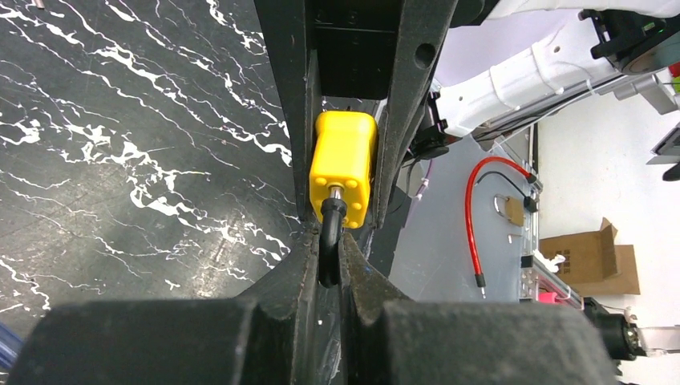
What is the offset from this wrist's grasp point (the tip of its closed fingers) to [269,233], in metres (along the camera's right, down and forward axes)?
(-0.080, 0.030, 0.300)

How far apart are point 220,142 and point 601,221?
2.569 meters

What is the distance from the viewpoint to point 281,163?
0.489 m

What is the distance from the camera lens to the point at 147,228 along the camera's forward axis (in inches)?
14.36

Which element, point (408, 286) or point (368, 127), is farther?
point (408, 286)

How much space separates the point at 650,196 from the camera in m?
2.074

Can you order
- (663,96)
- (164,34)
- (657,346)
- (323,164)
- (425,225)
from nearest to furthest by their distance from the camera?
(323,164) < (164,34) < (425,225) < (663,96) < (657,346)

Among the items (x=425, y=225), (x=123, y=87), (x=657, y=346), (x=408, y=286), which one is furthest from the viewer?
(x=657, y=346)

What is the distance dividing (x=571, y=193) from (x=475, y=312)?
9.638 ft

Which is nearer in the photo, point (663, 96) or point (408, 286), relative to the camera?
point (408, 286)

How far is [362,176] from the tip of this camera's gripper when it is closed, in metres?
0.031

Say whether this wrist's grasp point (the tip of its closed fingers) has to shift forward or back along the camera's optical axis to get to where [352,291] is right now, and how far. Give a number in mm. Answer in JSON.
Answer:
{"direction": "back", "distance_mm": 68}

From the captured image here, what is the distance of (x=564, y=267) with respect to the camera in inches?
80.01

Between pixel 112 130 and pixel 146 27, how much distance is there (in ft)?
0.481

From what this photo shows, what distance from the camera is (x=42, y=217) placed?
12.38 inches

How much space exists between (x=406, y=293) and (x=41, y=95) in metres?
0.535

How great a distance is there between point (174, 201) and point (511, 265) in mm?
721

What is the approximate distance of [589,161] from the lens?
2.462 meters

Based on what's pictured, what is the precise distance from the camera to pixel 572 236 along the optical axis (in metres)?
2.104

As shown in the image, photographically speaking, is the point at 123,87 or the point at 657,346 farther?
the point at 657,346

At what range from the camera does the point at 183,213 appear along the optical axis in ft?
1.282

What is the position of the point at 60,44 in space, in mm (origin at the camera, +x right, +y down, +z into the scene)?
(-288, -160, 361)

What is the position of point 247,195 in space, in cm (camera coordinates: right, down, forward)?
(-11.1, -0.1, 44.5)

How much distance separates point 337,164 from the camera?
0.142m

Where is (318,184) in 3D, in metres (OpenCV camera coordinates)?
(-0.006, -0.005, 0.142)

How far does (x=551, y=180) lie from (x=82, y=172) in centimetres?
297.6

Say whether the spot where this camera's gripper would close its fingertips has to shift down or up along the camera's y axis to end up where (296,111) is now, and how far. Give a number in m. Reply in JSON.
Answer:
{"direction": "up", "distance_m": 0.054}
